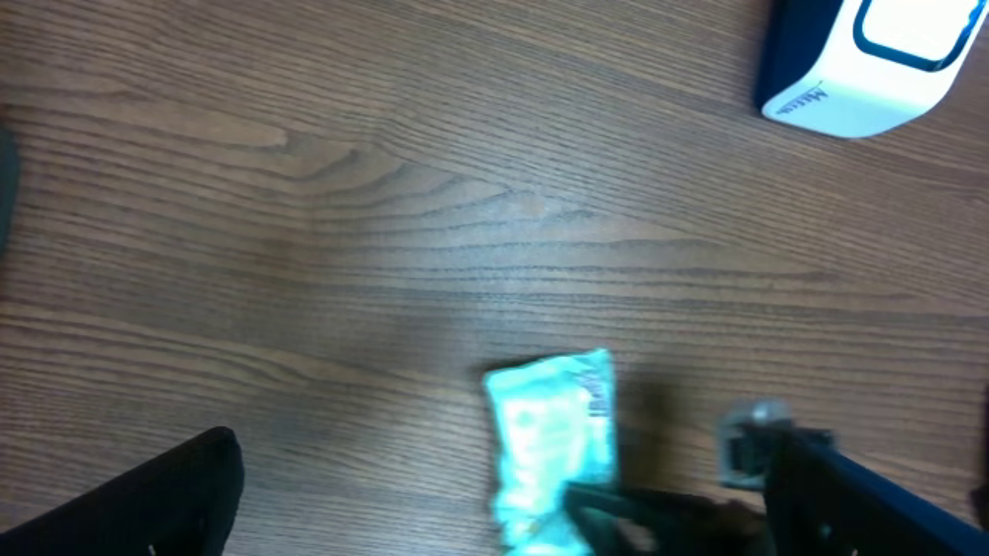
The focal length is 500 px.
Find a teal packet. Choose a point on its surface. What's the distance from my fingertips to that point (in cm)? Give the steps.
Where the fingertips would meet: at (492, 457), depth ≈ 9.5 cm
Teal packet: at (550, 394), depth ≈ 30.0 cm
Forward = object depth - fingertip depth = 30.0 - 9.5 = 20.5 cm
Right of the fingertips ≈ 3.3 cm
Down from the fingertips ≈ 3.5 cm
Straight-line distance = √(forward² + right² + down²) = √(20.5² + 3.3² + 3.5²) = 21.1 cm
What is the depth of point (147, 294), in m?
0.272
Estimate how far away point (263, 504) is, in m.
0.287
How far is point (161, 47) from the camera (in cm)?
26.8
